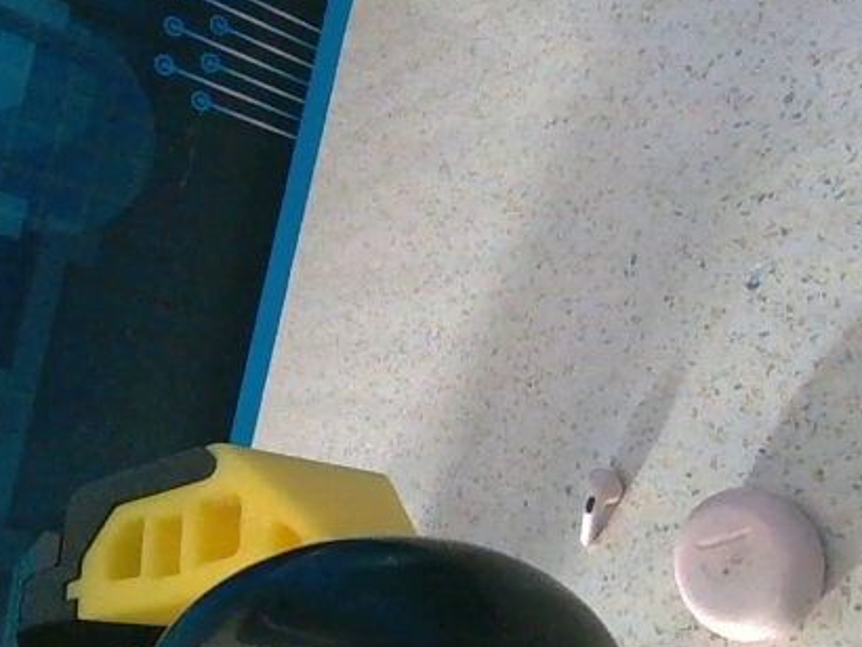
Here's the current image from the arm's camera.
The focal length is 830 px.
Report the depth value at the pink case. Around 25.9 cm.
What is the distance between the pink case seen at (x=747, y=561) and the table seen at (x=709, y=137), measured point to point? Around 18.0 cm.
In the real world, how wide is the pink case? Around 4.8 cm.
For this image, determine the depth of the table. Around 33.9 cm.
